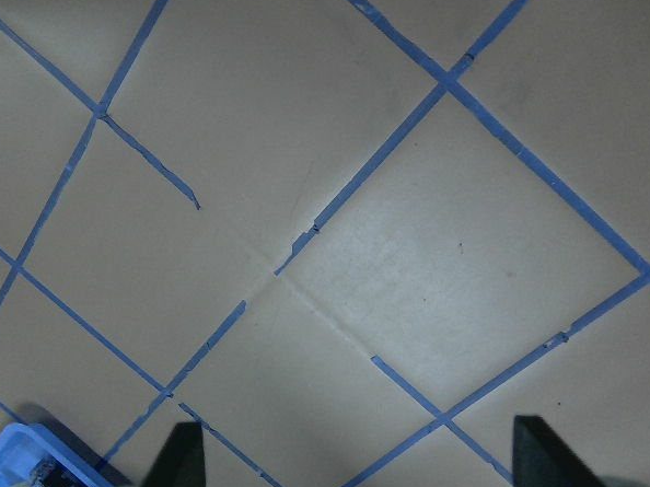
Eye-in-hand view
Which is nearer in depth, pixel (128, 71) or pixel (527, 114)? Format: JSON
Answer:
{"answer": "pixel (527, 114)"}
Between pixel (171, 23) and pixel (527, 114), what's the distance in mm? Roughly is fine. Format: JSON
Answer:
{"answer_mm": 321}
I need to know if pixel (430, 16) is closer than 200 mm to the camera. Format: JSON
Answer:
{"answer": false}
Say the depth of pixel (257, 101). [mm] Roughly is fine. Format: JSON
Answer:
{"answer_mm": 467}
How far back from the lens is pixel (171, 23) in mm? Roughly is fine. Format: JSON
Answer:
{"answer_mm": 460}
